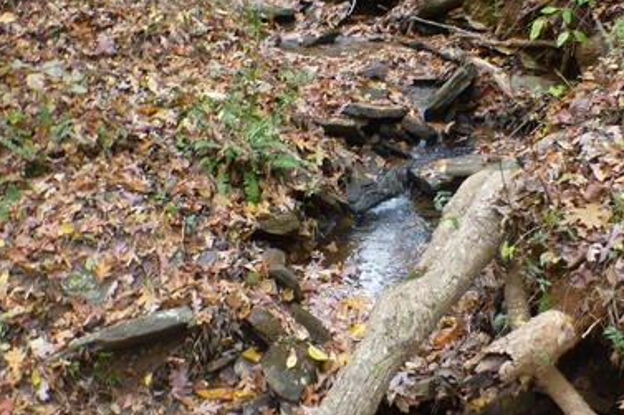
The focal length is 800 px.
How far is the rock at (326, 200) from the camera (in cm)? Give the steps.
Edges: (309, 198), (348, 206)
True size ≈ 15.4 cm
Apparent size = √((348 - 309)² + (206 - 198)²) = 40 px
Distance from the camera = focal length · true size / apparent size = 800 · 15.4 / 40 = 308.0 cm
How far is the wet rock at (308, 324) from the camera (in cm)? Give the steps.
Edges: (295, 304), (324, 343)
True size ≈ 15.2 cm
Apparent size = √((324 - 295)² + (343 - 304)²) = 49 px
Distance from the camera = focal length · true size / apparent size = 800 · 15.2 / 49 = 248.2 cm
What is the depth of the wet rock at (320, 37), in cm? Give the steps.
Edges: (299, 45), (341, 31)
True size ≈ 30.9 cm
Apparent size = √((341 - 299)² + (45 - 31)²) = 44 px
Distance from the camera = focal length · true size / apparent size = 800 · 30.9 / 44 = 561.8 cm
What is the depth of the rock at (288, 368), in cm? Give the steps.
Edges: (288, 341), (288, 402)
True size ≈ 21.2 cm
Apparent size = 402 - 341 = 61 px
Distance from the camera = focal length · true size / apparent size = 800 · 21.2 / 61 = 278.0 cm
